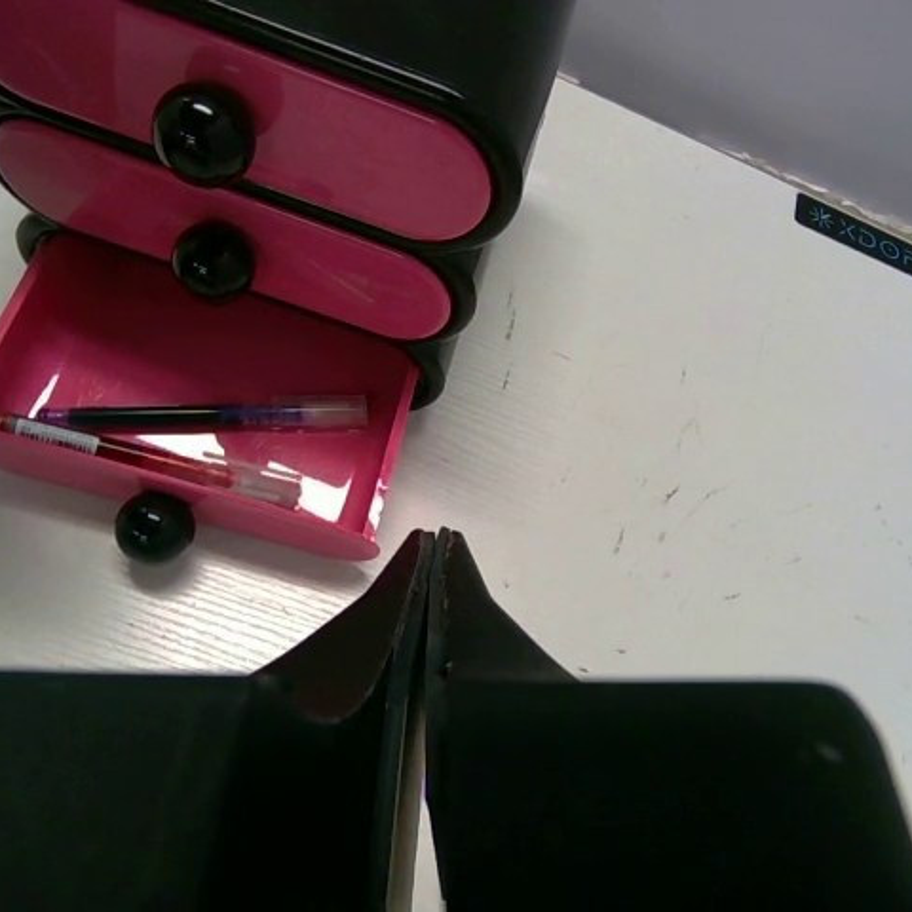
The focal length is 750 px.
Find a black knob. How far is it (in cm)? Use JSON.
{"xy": [204, 128], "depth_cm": 21.9}
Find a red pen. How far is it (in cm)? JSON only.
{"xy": [190, 470], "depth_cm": 30.3}
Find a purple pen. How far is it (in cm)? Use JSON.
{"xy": [297, 413], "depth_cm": 34.4}
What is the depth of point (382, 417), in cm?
34.7
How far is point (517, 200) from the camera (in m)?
0.241
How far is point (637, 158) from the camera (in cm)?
51.0
